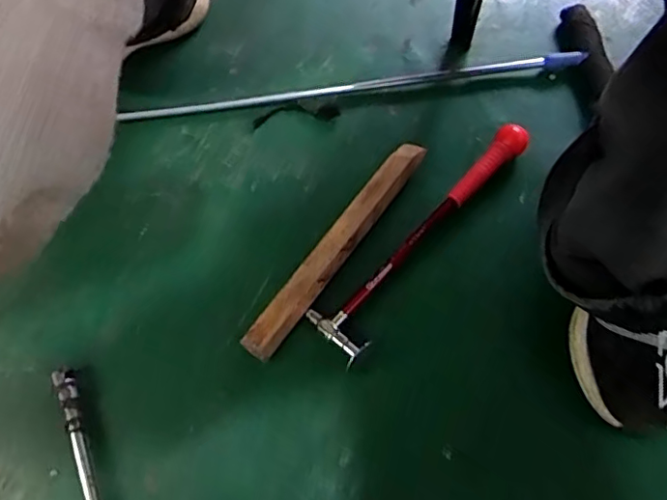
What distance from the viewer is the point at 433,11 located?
717 millimetres

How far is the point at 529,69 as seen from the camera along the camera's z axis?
67.1 cm

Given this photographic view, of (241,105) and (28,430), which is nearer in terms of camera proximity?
(28,430)

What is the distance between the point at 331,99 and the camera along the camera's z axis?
0.670m

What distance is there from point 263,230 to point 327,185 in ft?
0.272

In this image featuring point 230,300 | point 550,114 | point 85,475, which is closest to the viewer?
point 85,475

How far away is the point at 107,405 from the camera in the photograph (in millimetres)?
545

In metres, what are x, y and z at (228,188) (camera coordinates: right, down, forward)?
(-0.116, -0.068, 0.640)

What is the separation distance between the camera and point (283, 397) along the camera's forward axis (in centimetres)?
53.4

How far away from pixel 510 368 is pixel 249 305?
27.2 centimetres

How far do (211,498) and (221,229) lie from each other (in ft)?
0.870

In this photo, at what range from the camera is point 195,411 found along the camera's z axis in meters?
0.541

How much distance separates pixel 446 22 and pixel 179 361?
500mm

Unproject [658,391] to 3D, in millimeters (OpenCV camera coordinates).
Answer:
(264, 115, 469)

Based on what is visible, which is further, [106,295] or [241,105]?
[241,105]

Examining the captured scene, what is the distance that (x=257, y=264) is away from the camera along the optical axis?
1.934ft

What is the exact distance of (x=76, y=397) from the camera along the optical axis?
0.530m

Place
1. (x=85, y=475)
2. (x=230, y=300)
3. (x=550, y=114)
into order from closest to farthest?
1. (x=85, y=475)
2. (x=230, y=300)
3. (x=550, y=114)

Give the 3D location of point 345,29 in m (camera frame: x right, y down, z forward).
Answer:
(0.015, -0.276, 0.723)

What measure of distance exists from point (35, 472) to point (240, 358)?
0.207 meters

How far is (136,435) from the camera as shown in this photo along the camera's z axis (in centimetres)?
53.3

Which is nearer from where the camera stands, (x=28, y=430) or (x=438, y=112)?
(x=28, y=430)

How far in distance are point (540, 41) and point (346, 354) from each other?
1.448 feet
